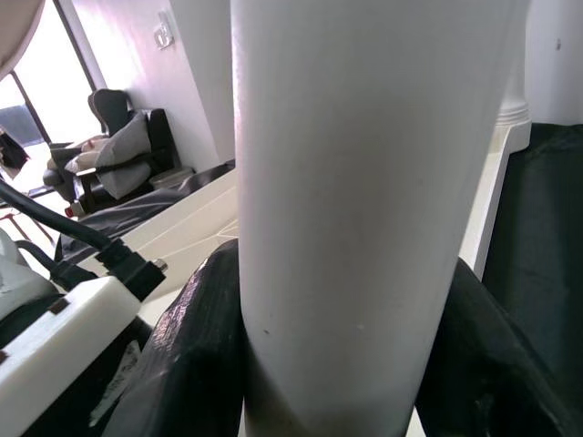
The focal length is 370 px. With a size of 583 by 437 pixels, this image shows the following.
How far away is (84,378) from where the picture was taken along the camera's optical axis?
0.298ft

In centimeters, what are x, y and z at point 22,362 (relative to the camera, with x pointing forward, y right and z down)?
(8.2, -6.0, 3.3)

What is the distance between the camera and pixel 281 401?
6.0 cm

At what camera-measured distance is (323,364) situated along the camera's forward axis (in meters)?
0.056

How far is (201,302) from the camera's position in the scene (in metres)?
0.061

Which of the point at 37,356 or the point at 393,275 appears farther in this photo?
the point at 37,356

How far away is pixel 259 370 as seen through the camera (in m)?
0.061

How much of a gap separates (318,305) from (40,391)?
72mm

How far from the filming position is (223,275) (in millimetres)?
66

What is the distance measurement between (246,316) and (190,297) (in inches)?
0.40

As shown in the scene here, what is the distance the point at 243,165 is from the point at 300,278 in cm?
1.9

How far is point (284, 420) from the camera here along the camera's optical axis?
0.061 metres

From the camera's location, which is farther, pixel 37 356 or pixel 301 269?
pixel 37 356

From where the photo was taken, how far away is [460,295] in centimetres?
6.2

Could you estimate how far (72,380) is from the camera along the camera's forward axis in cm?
8.8

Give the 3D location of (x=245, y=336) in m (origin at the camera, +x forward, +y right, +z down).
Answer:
(0.062, -0.008, 0.021)

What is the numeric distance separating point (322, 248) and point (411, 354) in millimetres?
23

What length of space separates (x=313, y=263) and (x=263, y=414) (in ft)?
0.101

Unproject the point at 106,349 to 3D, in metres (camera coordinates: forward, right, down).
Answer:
(0.095, -0.048, 0.035)

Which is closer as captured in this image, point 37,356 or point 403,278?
point 403,278
